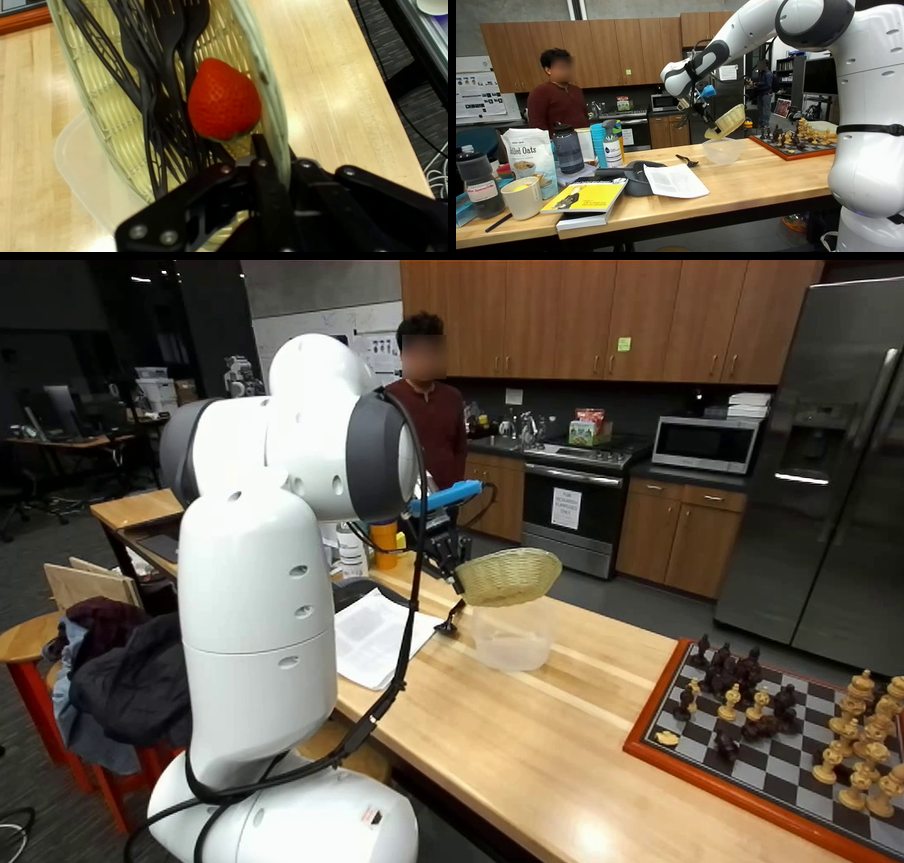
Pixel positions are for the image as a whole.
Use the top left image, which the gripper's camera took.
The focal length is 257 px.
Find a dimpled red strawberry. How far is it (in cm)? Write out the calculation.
Location: (222, 99)
Opposite edges: (212, 139), (237, 70)
Apparent size = √((237 − 212)² + (139 − 70)²) = 73 px
Real size ≈ 4.6 cm
Distance from the camera = focal length × real size ÷ apparent size = 257 × 4.6 ÷ 73 = 16.2 cm
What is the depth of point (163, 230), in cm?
8.3
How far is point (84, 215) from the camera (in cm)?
35.8
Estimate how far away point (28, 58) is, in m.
0.44
